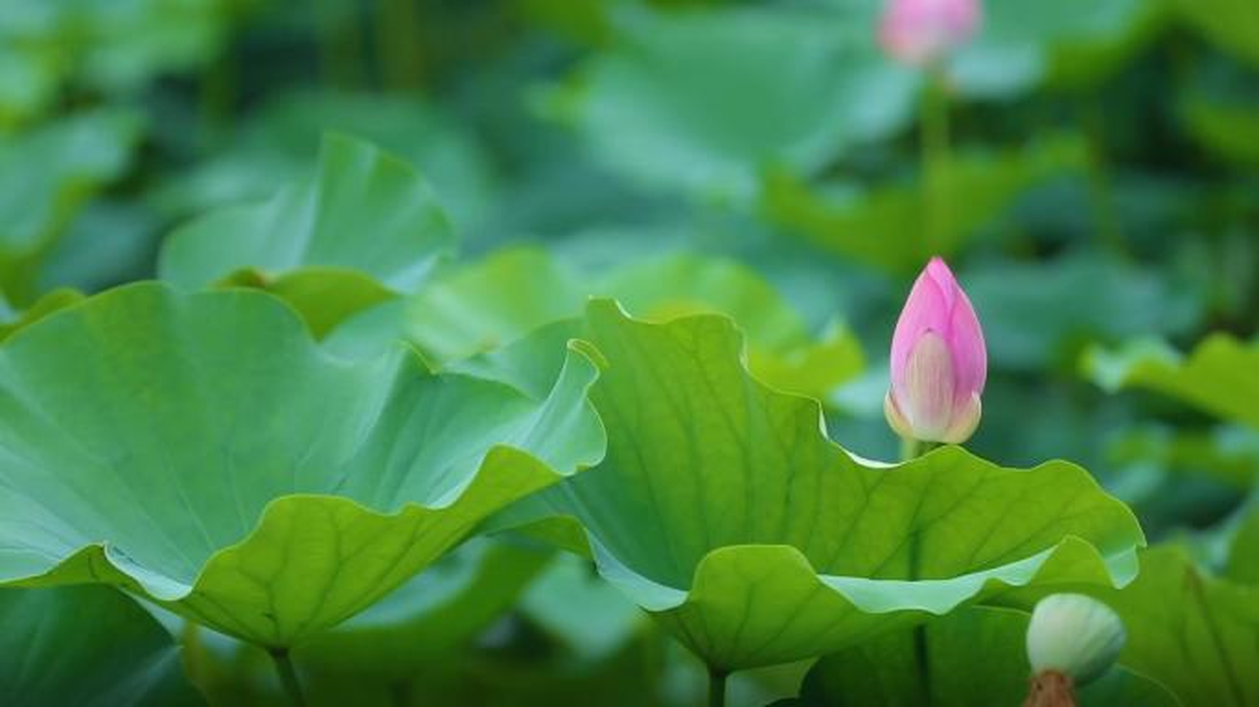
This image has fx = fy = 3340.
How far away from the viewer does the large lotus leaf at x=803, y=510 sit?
Roughly 2.09 metres from the viewpoint.

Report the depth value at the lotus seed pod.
Looks like 1.87 metres.

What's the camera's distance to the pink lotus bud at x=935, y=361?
It's roughly 2.01 metres from the lens.

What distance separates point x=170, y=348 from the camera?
That's 2.16 metres.

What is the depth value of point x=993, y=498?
About 2.05 metres from the camera.

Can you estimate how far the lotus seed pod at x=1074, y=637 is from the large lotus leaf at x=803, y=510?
Roughly 0.27 metres.

